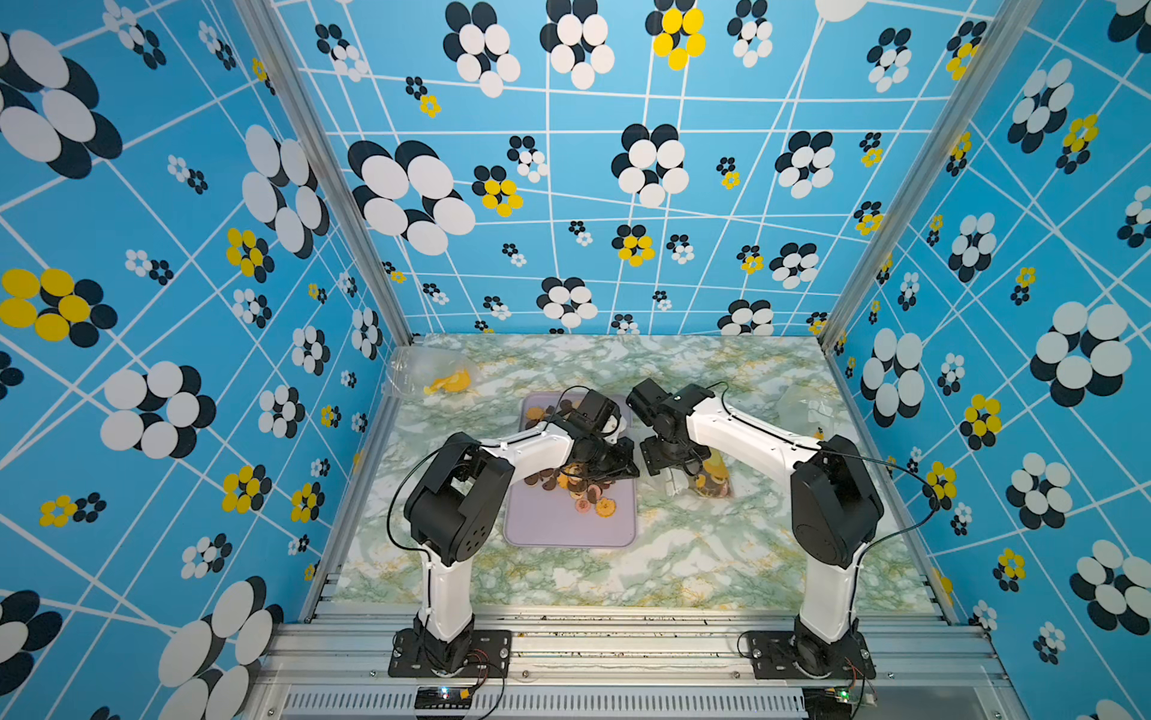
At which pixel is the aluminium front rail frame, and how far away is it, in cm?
(581, 663), 74.9 cm
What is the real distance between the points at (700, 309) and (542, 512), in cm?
67.3
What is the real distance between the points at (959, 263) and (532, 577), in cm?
99.7
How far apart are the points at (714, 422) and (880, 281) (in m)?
0.737
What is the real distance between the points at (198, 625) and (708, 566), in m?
0.816
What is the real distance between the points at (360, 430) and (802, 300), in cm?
116.7
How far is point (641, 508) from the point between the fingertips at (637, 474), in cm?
7.1
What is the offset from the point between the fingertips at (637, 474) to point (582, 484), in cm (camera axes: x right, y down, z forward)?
-11.5, 2.4, 1.8
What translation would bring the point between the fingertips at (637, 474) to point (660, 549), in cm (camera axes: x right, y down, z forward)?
4.0, 13.8, -4.5
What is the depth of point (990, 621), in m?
0.766
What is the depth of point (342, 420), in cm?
97.7
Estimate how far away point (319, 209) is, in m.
0.895
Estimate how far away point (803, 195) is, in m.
0.949
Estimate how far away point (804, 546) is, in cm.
53.9
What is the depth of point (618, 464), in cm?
83.0
